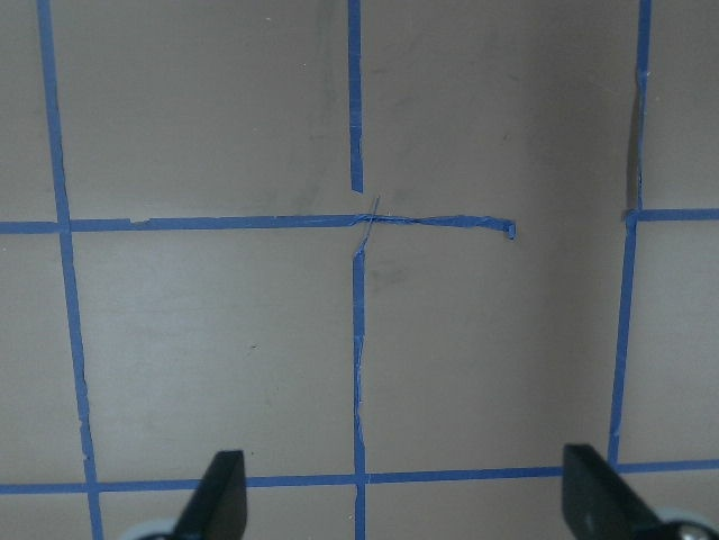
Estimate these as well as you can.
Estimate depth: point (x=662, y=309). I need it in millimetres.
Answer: 466
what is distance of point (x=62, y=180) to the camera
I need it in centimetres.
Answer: 42.2
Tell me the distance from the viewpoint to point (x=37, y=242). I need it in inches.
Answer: 17.0
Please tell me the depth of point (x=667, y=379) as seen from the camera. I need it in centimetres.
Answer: 47.8
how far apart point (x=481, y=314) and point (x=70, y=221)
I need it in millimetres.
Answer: 357
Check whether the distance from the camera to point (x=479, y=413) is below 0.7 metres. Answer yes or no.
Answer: Yes.
